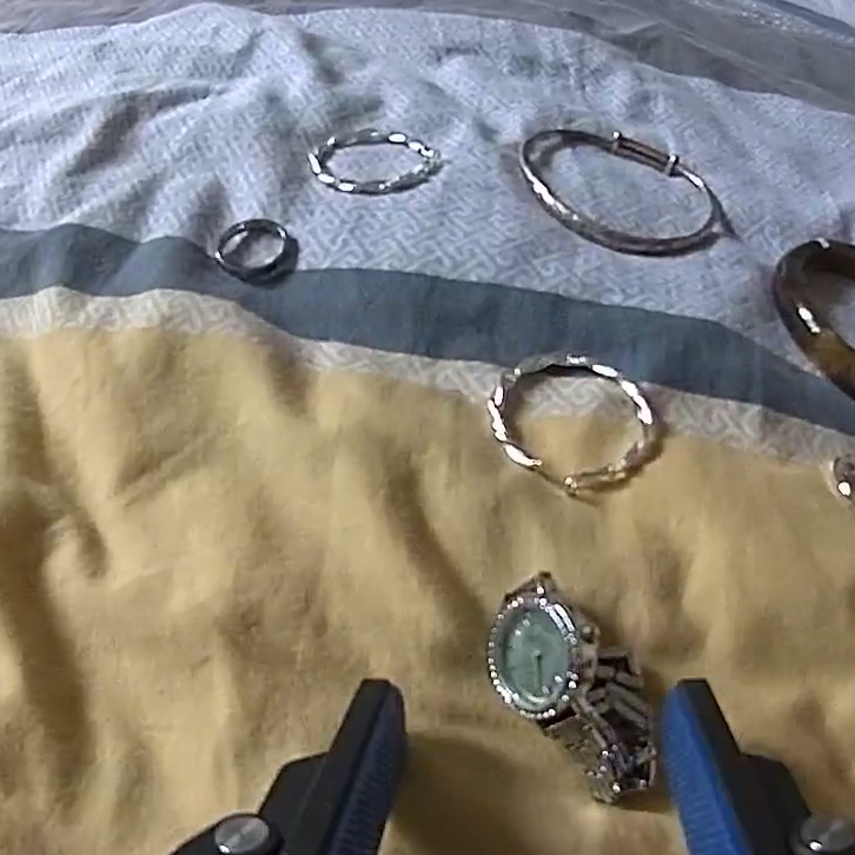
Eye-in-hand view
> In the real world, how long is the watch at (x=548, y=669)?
4.3cm
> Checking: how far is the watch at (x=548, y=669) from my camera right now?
13.0cm
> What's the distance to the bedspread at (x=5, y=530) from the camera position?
12.4cm
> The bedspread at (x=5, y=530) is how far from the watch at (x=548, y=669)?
11.8cm
